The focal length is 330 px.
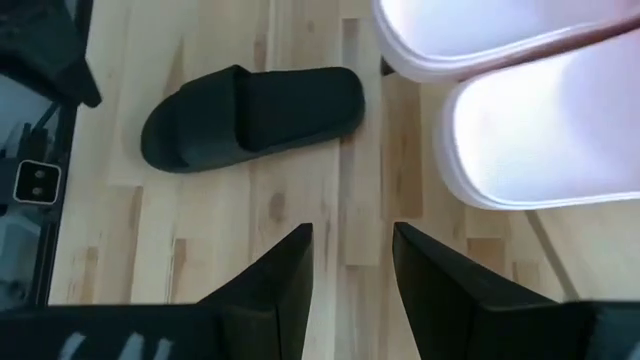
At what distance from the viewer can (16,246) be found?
0.363 metres

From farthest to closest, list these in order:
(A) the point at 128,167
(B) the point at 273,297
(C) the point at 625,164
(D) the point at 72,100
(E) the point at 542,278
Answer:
(A) the point at 128,167 → (E) the point at 542,278 → (D) the point at 72,100 → (C) the point at 625,164 → (B) the point at 273,297

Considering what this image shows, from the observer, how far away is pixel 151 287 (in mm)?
346

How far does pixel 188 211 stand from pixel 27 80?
17.9 cm

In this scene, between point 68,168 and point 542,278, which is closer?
point 542,278

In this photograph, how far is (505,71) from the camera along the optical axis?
17.0 cm

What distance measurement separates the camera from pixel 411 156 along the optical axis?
1.137 feet

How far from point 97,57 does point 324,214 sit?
0.343m

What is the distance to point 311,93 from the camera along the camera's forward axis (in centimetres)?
33.1

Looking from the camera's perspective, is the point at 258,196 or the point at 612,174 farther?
the point at 258,196

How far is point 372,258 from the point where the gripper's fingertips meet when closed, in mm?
235

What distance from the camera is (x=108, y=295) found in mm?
348

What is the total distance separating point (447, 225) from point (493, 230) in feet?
0.151

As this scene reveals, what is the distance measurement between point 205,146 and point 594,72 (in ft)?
0.965

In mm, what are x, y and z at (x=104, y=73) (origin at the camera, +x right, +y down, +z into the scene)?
(-271, -132, 392)

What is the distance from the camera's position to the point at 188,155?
1.047 feet

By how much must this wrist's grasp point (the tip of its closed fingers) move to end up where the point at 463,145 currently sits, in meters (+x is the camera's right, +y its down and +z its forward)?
(0.060, -0.037, 0.056)

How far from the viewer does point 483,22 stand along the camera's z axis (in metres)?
0.175

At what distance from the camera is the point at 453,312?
6.5cm

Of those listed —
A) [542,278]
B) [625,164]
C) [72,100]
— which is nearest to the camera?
[625,164]

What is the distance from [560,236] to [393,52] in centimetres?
27.4

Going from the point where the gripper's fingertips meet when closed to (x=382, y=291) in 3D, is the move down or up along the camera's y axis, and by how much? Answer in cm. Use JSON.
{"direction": "down", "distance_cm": 9.3}

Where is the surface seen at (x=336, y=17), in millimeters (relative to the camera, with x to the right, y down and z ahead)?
(12, -194, 380)

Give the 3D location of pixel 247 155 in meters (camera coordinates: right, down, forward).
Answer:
(-0.078, -0.026, 0.322)

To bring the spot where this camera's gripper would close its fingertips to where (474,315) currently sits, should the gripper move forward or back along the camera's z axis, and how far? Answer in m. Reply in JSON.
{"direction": "back", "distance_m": 0.051}

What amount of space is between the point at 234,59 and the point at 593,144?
1.153 feet

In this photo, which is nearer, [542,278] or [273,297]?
[273,297]
